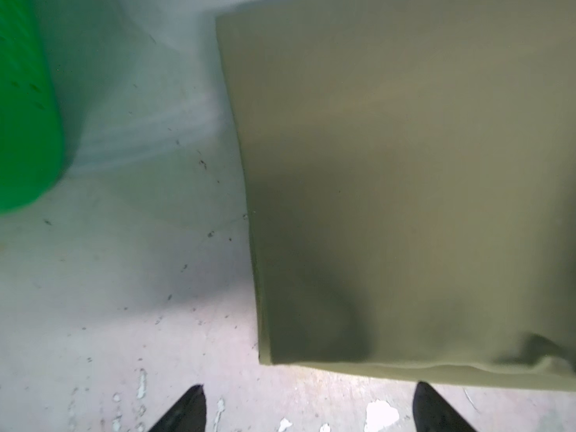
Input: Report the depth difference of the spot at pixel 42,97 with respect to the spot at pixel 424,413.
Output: approximately 0.057 metres
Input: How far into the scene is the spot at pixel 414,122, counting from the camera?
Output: approximately 0.127 metres
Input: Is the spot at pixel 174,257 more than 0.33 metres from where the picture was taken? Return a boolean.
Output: false
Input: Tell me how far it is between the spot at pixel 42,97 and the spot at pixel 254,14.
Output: approximately 0.101 metres
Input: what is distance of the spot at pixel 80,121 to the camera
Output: approximately 0.145 metres
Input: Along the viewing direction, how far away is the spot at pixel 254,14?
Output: approximately 0.137 metres
